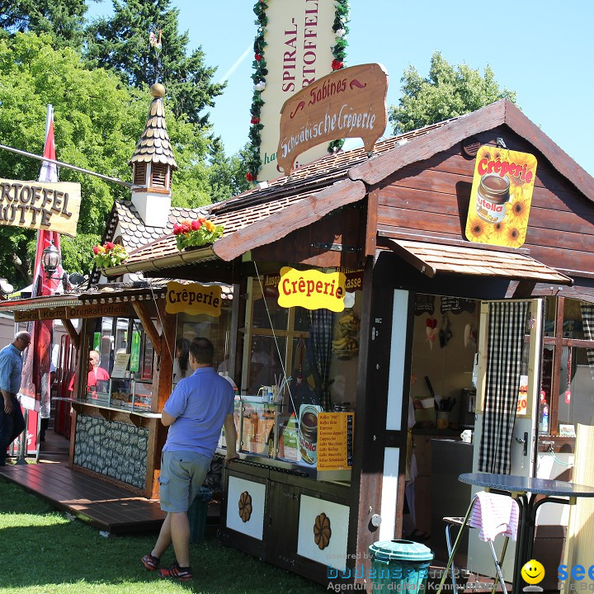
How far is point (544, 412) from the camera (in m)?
7.516
